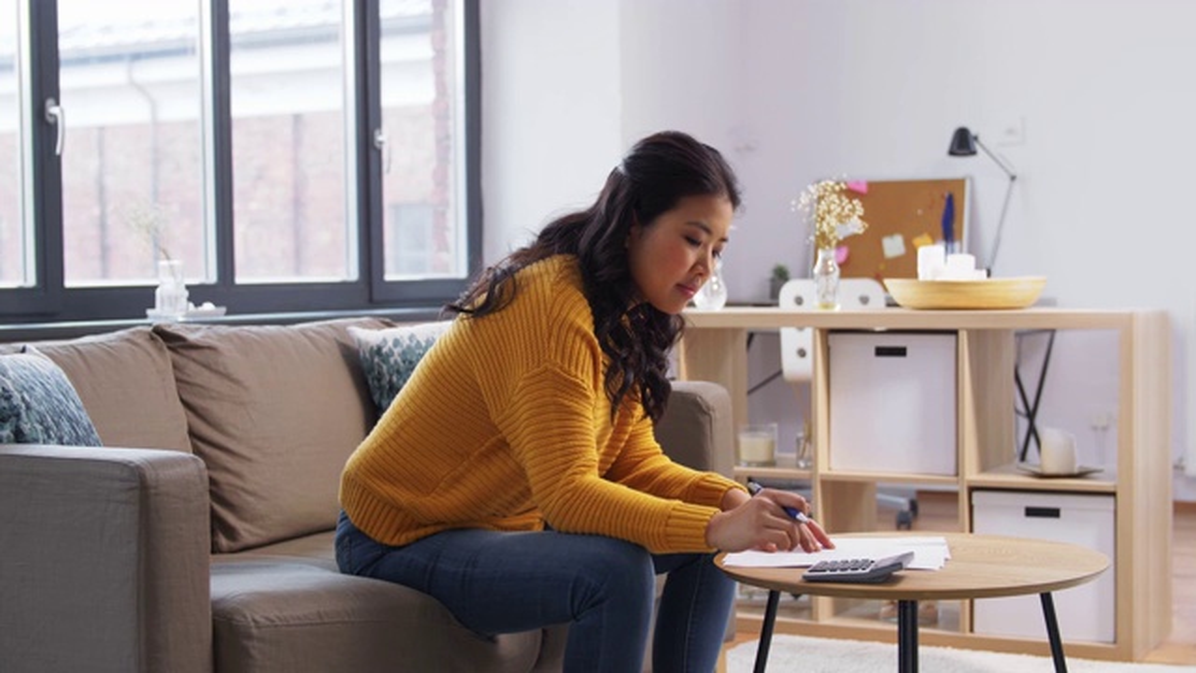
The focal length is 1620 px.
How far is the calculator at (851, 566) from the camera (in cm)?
203.5
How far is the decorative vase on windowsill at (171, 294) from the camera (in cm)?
368.6
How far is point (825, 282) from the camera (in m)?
3.965
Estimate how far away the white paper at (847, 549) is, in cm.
218.6
